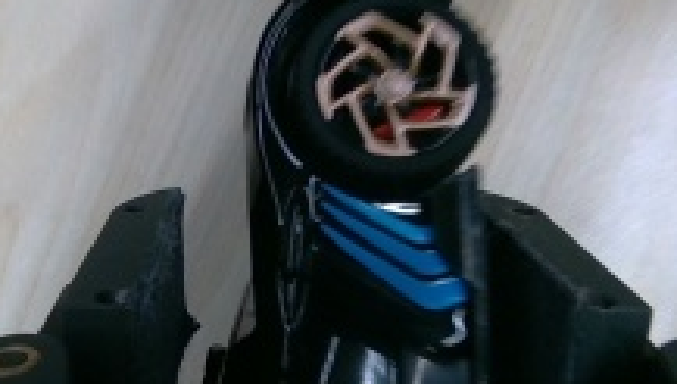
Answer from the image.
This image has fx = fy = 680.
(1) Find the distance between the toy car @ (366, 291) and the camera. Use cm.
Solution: That's 7.2 cm.
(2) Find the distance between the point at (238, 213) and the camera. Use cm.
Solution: That's 13.8 cm.
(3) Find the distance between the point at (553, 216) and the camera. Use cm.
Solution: That's 13.7 cm.
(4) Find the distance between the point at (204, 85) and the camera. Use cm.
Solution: That's 14.4 cm.
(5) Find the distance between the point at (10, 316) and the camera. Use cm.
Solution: That's 13.5 cm.
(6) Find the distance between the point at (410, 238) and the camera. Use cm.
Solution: That's 7.1 cm.
